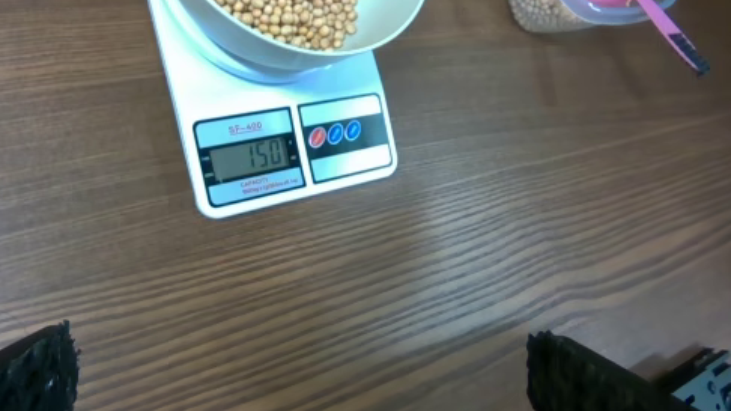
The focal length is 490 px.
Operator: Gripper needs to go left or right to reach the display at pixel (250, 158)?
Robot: To line up with the display at pixel (250, 158), the gripper must shift left.
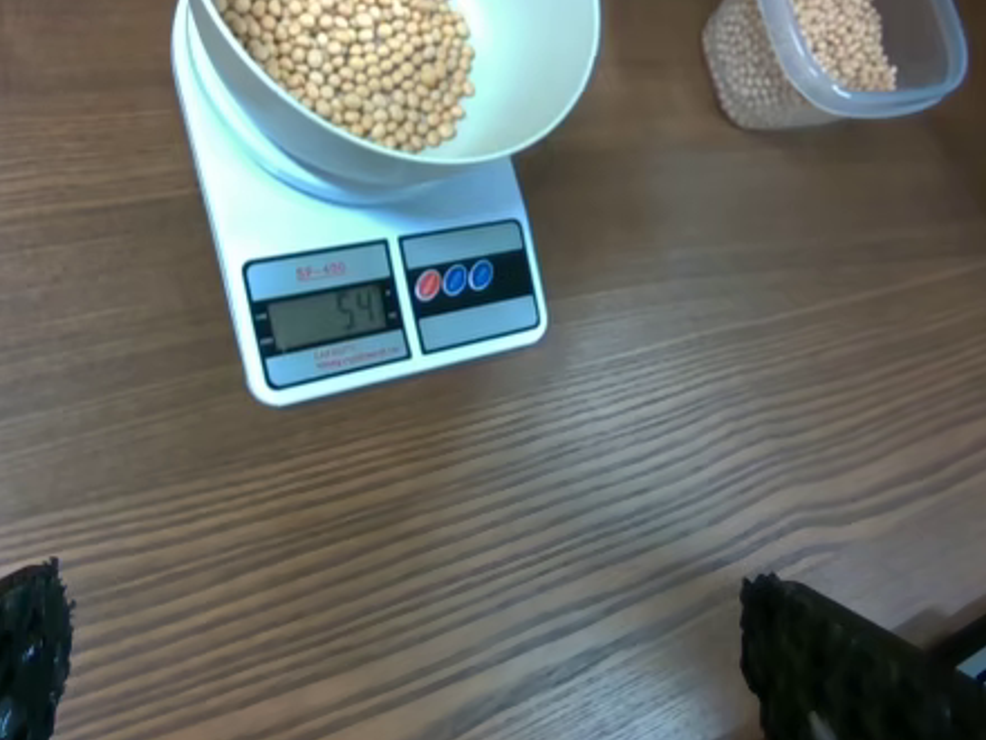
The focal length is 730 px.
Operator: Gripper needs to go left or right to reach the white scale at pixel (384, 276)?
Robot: To line up with the white scale at pixel (384, 276), the gripper must shift left.
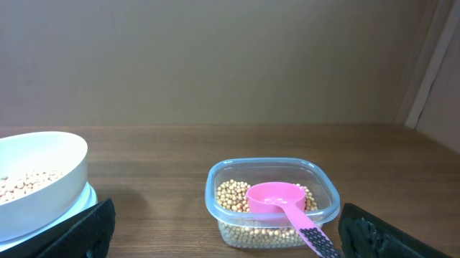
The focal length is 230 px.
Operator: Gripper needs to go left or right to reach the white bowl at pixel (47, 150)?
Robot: To line up with the white bowl at pixel (47, 150), the gripper must shift left.
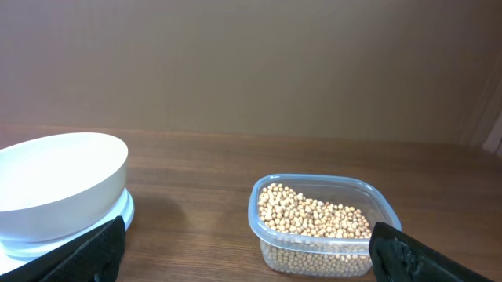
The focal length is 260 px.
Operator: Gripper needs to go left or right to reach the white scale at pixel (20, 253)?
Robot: To line up with the white scale at pixel (20, 253), the gripper must shift left.
